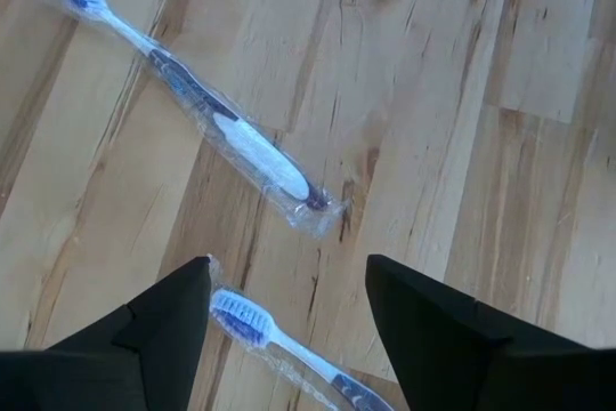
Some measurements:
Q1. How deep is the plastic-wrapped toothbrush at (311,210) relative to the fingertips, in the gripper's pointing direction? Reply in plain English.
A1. Only counting the approach direction, the plastic-wrapped toothbrush at (311,210) is forward of the fingertip plane by 7.1 centimeters.

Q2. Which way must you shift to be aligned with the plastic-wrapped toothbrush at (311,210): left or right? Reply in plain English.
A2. To reach the plastic-wrapped toothbrush at (311,210), the hand has to go right.

